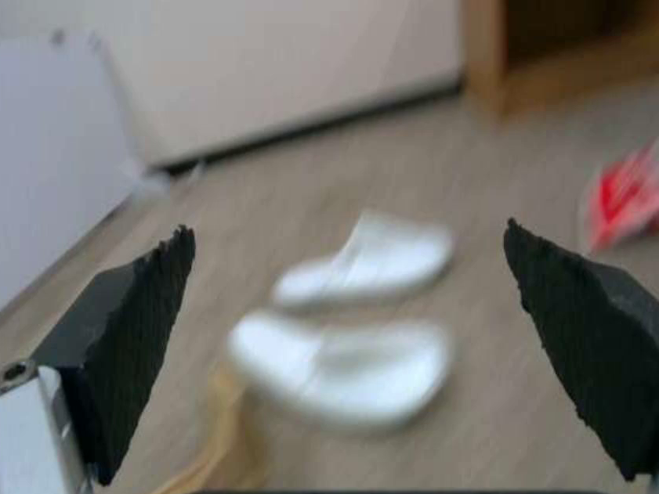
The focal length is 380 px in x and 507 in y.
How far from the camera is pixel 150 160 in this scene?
1.336 m

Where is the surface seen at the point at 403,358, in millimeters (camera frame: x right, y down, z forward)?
(75, 85, 390)

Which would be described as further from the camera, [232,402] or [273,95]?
[273,95]

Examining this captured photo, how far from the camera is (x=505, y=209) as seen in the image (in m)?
0.625

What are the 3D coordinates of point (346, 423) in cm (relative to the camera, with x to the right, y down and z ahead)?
(1.7, 13.2, 38.1)

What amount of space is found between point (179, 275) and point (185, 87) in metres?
1.263

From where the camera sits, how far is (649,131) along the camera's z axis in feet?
2.296

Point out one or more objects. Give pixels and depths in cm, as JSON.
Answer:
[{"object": "packet", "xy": [630, 192], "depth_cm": 51.0}, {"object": "slippers", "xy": [341, 373], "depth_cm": 40.6}]

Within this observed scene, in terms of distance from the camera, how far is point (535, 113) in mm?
895

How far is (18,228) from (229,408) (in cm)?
83.0

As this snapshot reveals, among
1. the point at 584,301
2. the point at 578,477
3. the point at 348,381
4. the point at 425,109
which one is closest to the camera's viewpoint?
the point at 584,301

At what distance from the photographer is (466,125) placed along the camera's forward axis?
0.974m

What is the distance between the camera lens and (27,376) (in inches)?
2.77

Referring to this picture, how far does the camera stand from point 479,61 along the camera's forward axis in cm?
98.6

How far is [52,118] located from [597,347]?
1.218 meters

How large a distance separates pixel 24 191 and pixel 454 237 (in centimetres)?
95.6

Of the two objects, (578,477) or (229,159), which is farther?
(229,159)

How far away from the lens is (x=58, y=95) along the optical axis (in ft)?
3.289
